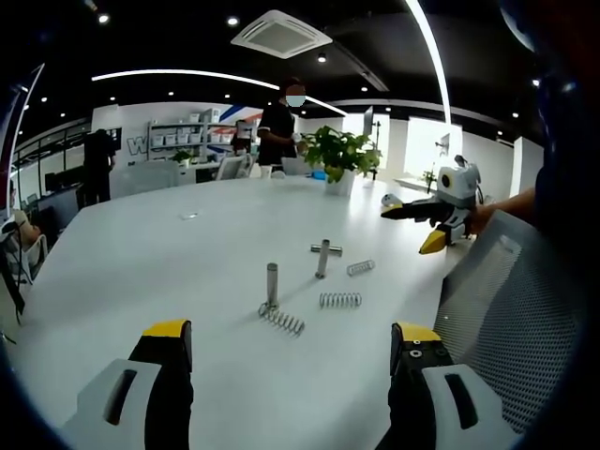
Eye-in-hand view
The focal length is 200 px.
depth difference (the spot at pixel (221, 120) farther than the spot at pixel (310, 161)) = 151.4 inches
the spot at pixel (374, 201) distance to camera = 35.1 inches
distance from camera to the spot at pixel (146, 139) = 144.7 inches
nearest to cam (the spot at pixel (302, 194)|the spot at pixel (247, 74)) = the spot at pixel (302, 194)
